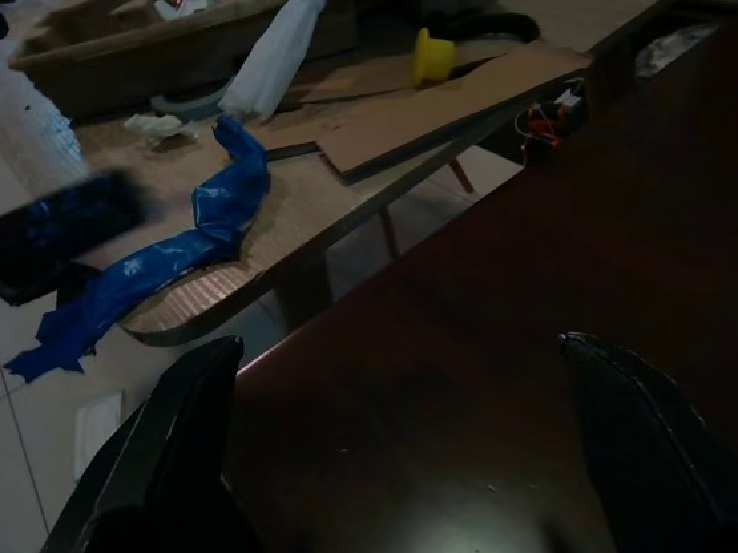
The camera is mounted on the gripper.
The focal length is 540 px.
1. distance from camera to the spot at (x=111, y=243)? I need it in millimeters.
255 millimeters
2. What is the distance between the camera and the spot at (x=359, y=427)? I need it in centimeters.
17.6 centimeters
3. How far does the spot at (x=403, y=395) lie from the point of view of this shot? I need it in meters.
0.181 meters
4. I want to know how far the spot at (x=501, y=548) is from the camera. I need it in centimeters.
14.6 centimeters
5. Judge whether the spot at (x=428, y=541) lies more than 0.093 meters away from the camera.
Yes
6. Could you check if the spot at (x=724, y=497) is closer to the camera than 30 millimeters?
No
